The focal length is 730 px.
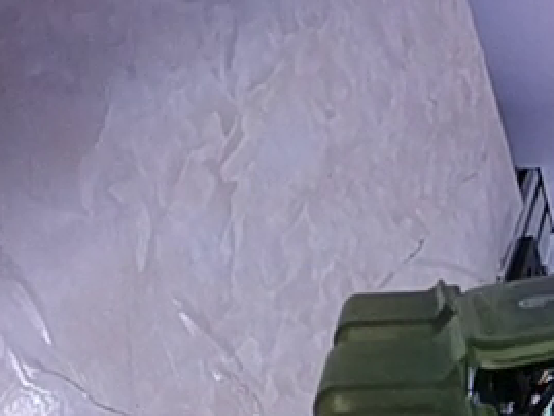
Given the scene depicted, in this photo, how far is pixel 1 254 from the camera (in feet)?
0.579

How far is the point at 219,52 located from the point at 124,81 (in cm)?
5.5

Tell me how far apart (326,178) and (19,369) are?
0.181 m

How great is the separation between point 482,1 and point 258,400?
0.508 metres

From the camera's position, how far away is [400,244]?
0.383 meters

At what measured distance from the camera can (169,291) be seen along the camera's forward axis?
22.8cm

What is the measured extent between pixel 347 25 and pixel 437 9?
6.22 inches

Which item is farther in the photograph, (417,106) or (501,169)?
(501,169)

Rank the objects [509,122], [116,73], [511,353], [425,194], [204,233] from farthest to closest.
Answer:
[509,122], [425,194], [204,233], [116,73], [511,353]

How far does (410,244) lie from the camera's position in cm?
39.8

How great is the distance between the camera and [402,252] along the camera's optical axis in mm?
385

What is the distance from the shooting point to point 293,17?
1.043ft

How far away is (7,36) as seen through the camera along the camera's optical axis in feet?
0.603

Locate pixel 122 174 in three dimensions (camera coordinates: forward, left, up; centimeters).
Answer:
(21.8, 4.7, 1.0)

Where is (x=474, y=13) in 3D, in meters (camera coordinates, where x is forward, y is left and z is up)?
(0.652, -0.184, 0.184)

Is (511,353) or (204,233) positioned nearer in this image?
(511,353)

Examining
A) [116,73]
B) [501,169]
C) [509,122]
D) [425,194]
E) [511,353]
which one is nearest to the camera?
[511,353]

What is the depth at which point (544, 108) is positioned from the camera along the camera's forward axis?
665 millimetres

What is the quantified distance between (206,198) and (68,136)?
64 millimetres

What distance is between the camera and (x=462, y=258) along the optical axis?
464 mm

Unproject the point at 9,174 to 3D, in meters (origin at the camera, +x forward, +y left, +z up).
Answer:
(0.181, 0.070, 0.008)

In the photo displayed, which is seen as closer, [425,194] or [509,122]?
[425,194]

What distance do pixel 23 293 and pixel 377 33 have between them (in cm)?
27.6
